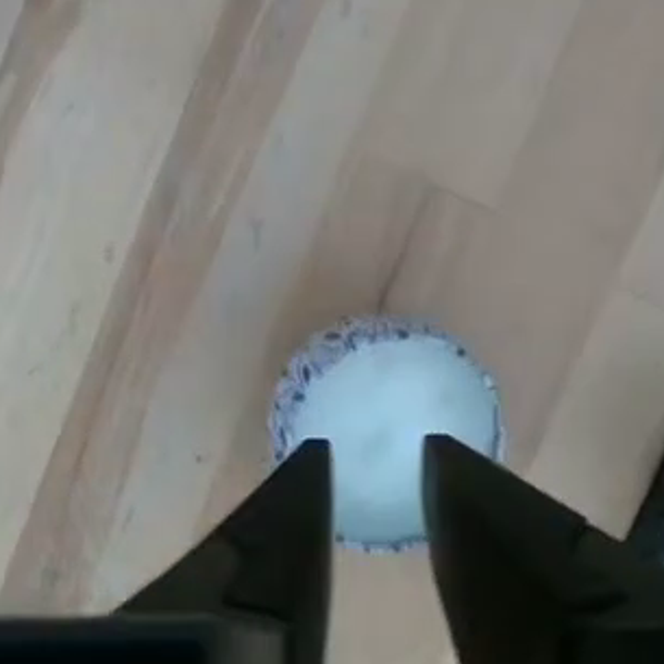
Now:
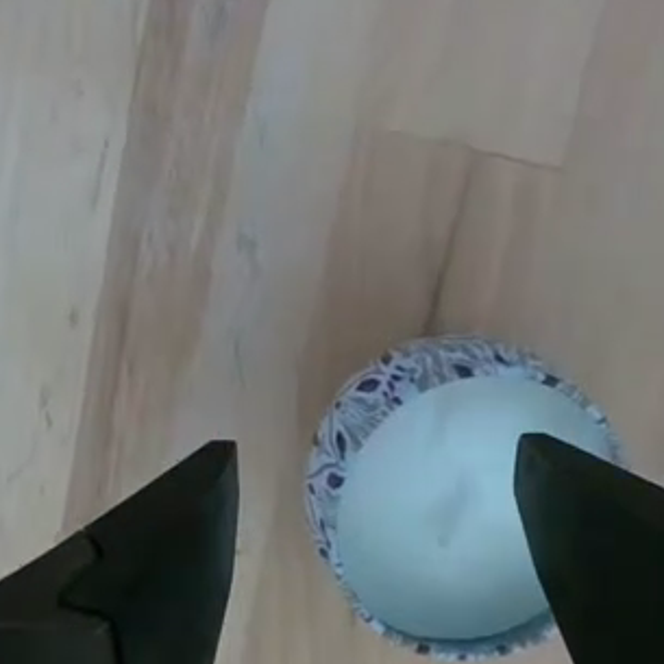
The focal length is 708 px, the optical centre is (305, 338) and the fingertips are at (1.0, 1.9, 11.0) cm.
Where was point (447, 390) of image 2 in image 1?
[388, 347]
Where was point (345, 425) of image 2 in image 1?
[311, 361]
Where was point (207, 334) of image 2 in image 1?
[211, 284]
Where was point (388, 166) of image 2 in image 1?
[367, 183]
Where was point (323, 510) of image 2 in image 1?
[284, 420]
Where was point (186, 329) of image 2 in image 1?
[195, 277]
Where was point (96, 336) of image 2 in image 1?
[124, 271]
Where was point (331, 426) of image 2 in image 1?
[299, 362]
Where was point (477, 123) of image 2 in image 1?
[437, 164]
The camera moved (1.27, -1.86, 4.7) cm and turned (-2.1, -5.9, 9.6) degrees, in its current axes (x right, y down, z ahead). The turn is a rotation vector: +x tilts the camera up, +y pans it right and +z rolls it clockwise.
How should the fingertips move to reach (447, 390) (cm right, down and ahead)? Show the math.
Match in image 1: (388, 347)
Lens distortion: small
Corrected for the turn = (388, 347) rotated by (2.1, 5.9, -9.6) degrees = (461, 301)
Shift in y = 301 - 390 = -89 px
Pixels from centre = 301 - 338 = -37 px
Depth = (focal length * move down - pixels from centre * move ahead) / shift = (708 * (-1.86) - (-37) * 4.7) / (-89) = (-1316.88 - (-173.9)) / (-89) = -1142.98 / (-89) = 12.8 cm
Right of the camera = (x - centre x) * depth / focal length = (447 - 305) * 12.8 / 708 = 2.6 cm
Down from the camera = (y - centre y) * depth / focal length = (390 - 338) * 12.8 / 708 = 0.9 cm
Offset = (right, down, depth) - fingertips = (2.6, 0.9, 12.8) - (1.0, 1.9, 11.0) = (1.6, -1.0, 1.8) cm
Is that point where the fingertips would close? no
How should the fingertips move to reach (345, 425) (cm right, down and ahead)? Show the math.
Match in image 1: (311, 361)
Lens distortion: small
Corrected for the turn = (311, 361) rotated by (2.1, 5.9, -9.6) degrees = (385, 328)
Shift in y = 328 - 425 = -97 px
Pixels from centre = 328 - 338 = -10 px
Depth = (focal length * move down - pixels from centre * move ahead) / shift = (708 * (-1.86) - (-10) * 4.7) / (-97) = (-1316.88 - (-47)) / (-97) = -1269.88 / (-97) = 13.1 cm
Right of the camera = (x - centre x) * depth / focal length = (345 - 305) * 13.1 / 708 = 0.7 cm
Down from the camera = (y - centre y) * depth / focal length = (425 - 338) * 13.1 / 708 = 1.6 cm
Offset = (right, down, depth) - fingertips = (0.7, 1.6, 13.1) - (1.0, 1.9, 11.0) = (-0.3, -0.3, 2.1) cm
Is that point where the fingertips would close? no
